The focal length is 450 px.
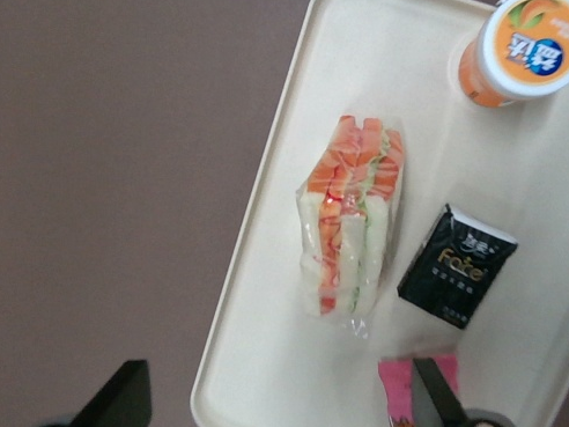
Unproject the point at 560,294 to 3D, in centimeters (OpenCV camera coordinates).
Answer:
(20.1, 5.9, 31.0)

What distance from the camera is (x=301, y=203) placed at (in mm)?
240

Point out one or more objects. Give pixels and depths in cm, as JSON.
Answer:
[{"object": "small black packet", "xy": [457, 266], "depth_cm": 29.4}, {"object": "tray", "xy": [274, 384], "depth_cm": 36.6}]

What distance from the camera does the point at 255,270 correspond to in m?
0.355

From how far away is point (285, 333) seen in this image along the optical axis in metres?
0.358

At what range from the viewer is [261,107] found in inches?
13.26

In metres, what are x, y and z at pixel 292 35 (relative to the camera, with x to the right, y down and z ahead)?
(0.006, -0.131, 0.325)

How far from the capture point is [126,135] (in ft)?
1.188

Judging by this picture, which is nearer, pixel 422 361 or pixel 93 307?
pixel 422 361

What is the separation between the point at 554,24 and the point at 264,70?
19.2cm

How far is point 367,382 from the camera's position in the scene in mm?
349

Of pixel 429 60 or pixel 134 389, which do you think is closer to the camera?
pixel 134 389

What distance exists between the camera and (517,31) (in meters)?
0.219

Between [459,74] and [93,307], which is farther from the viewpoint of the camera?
[93,307]

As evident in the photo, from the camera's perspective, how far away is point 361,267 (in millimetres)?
261

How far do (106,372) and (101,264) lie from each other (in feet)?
0.317

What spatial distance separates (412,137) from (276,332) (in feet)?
0.606

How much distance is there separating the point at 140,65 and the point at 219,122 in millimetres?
77
